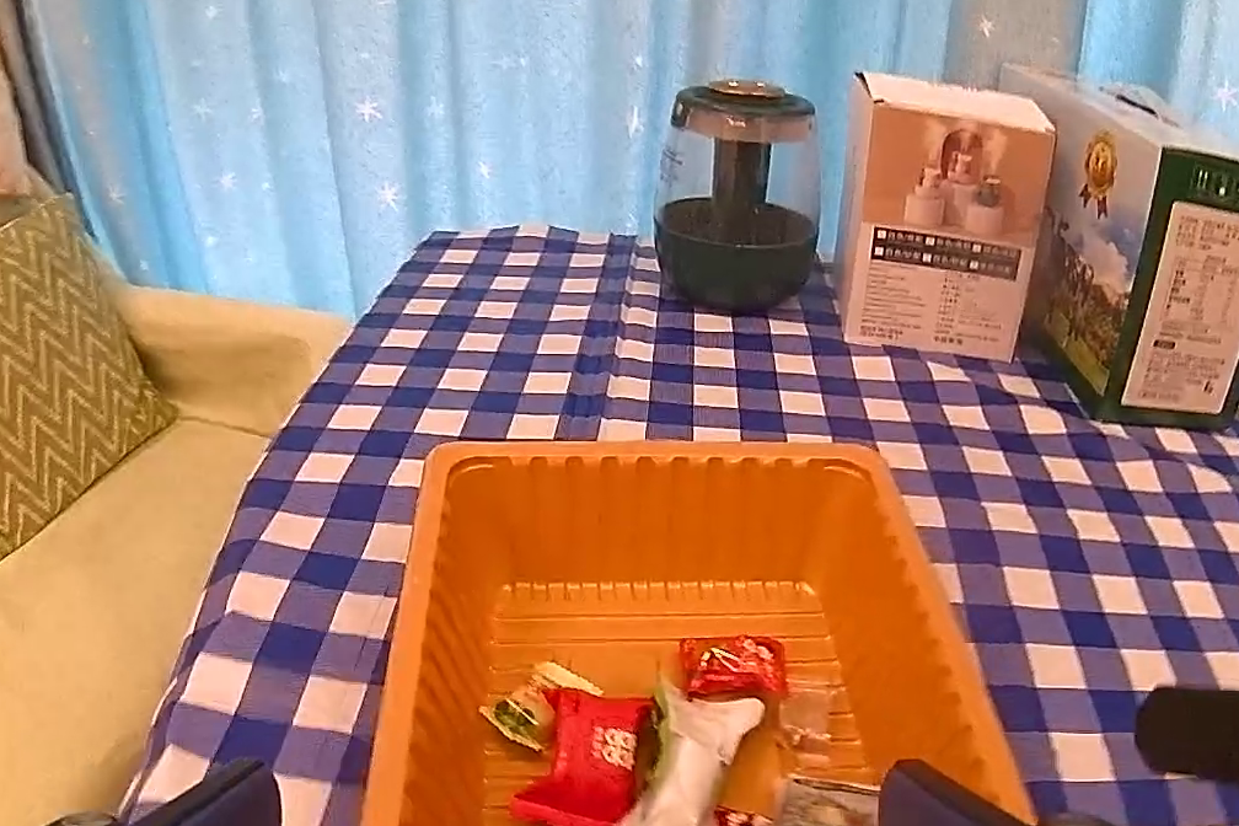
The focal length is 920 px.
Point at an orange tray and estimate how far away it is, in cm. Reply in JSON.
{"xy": [655, 460], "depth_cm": 41.8}
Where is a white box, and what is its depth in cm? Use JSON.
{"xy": [944, 220], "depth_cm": 57.7}
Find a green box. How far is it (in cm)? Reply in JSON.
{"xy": [1172, 282], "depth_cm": 49.6}
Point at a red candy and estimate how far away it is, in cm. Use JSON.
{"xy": [731, 664], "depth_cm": 38.3}
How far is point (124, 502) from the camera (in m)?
1.049
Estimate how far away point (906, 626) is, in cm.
35.7
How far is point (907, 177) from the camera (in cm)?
56.6
